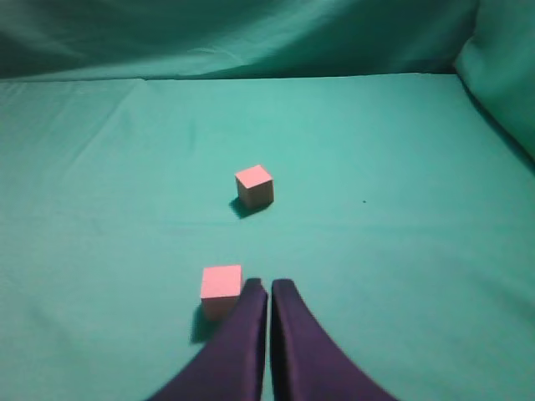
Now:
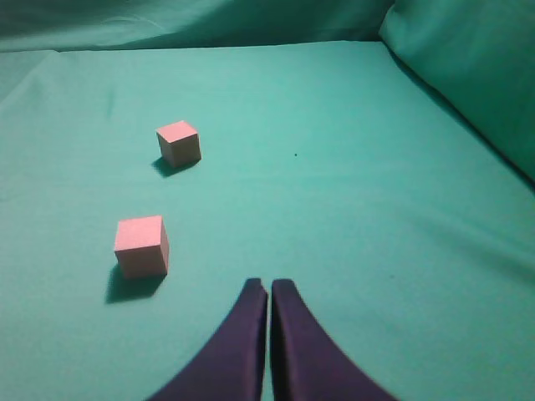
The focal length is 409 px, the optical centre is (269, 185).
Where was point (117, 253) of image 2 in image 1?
[203, 300]
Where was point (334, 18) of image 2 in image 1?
[408, 51]
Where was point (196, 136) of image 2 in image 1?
[270, 182]
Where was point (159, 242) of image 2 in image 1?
[239, 294]
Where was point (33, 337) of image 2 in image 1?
[131, 369]
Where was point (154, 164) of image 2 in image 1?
[231, 204]
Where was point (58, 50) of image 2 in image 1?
[145, 78]
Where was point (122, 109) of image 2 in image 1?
[202, 144]
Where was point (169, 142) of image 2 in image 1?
[246, 187]
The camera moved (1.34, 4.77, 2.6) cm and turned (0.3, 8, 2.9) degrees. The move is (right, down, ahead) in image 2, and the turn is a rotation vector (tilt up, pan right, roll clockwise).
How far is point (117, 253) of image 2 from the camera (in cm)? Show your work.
In image 1: (203, 300)
Lens distortion: small
Corrected for the turn = (203, 300) rotated by (-0.3, -8, -2.9) degrees = (149, 311)
Shift in y = 311 − 253 = 58 px
Pixels from centre = 311 − 185 = 126 px
Depth = (focal length × move down − pixels from centre × move ahead) / shift = (409 × 4.77 − 126 × 2.6) / 58 = (1950.93 − 327.6) / 58 = 1623.33 / 58 = 28.0 cm
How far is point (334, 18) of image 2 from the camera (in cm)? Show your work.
In image 1: (408, 51)
Lens distortion: small
Corrected for the turn = (408, 51) rotated by (-0.3, -8, -2.9) degrees = (340, 53)
Shift in y = 53 − 18 = 35 px
Pixels from centre = 53 − 185 = -132 px
Depth = (focal length × move down − pixels from centre × move ahead) / shift = (409 × 4.77 − (-132) × 2.6) / 35 = (1950.93 − (-343.2)) / 35 = 2294.13 / 35 = 65.5 cm
